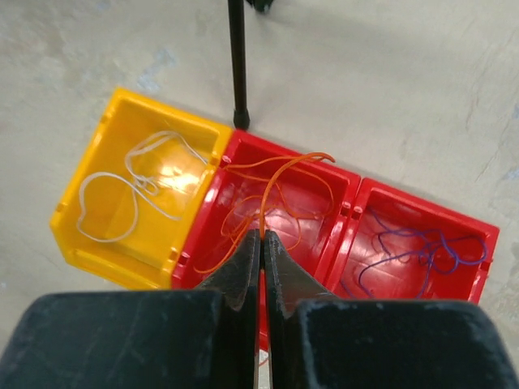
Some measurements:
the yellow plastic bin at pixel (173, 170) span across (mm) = 116
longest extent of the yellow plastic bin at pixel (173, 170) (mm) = 179
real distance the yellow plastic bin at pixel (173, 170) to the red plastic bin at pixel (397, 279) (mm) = 269
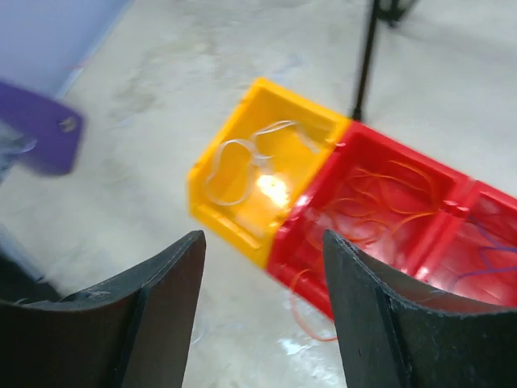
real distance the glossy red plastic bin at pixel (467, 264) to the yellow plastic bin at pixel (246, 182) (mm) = 263
